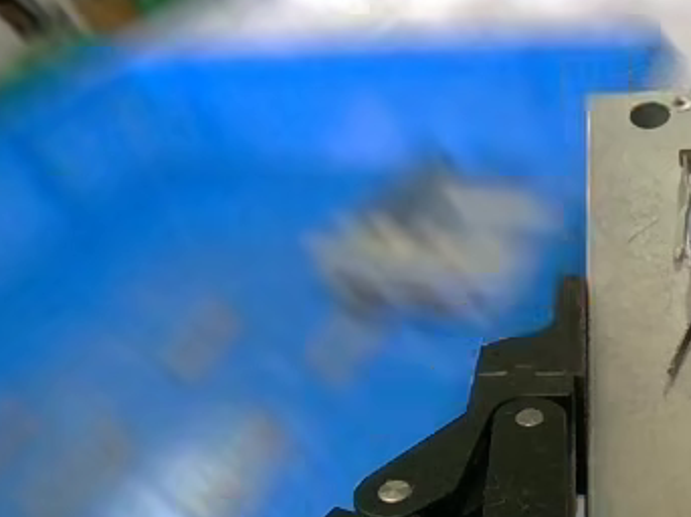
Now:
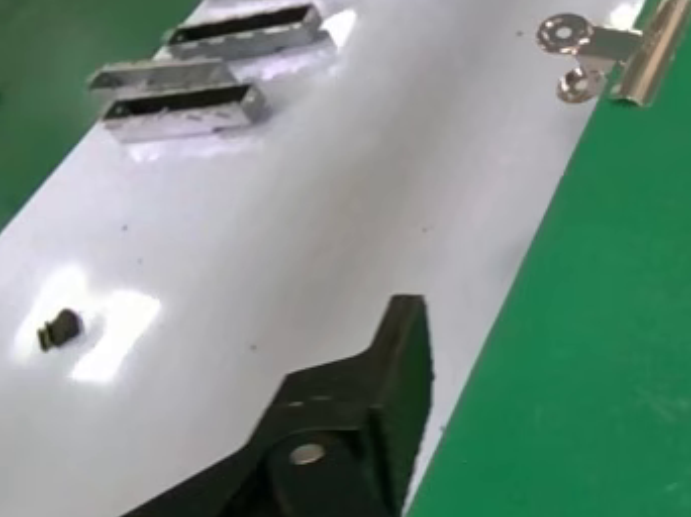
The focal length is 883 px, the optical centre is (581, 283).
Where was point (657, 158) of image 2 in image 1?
out of view
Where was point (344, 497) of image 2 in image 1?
on the gripper
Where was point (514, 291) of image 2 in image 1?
out of view
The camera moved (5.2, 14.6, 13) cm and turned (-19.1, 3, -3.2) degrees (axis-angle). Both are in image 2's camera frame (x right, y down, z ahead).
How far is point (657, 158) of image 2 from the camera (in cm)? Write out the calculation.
In image 1: out of view, so can't triangulate
Depth by eye ≈ 34.8 cm
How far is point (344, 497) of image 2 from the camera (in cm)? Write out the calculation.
In image 1: it moves with the camera, so can't triangulate
Depth by eye ≈ 10.5 cm
